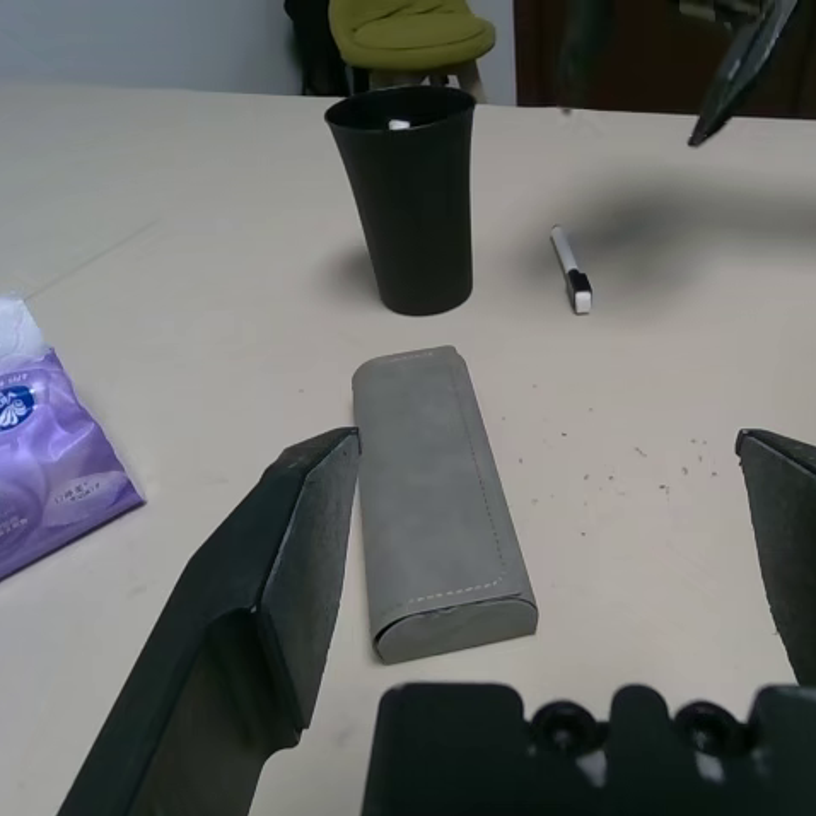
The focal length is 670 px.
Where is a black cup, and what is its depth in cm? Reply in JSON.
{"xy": [402, 137], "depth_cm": 33.0}
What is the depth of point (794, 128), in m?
0.609
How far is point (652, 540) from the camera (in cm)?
26.9
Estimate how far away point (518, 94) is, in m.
2.160
